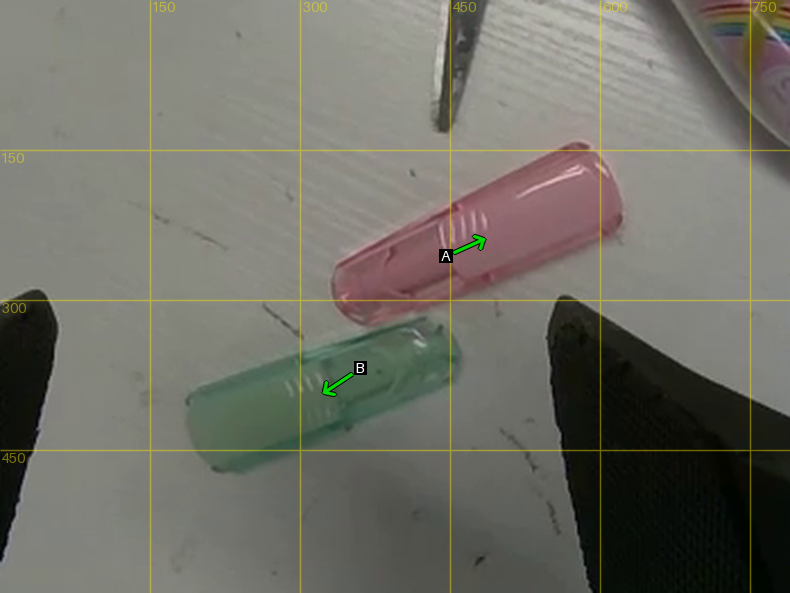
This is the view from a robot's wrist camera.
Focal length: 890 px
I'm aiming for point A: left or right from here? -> Right.
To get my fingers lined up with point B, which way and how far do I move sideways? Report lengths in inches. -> Right 0.1 in.
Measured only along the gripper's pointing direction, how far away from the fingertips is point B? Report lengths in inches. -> 1.7 in.
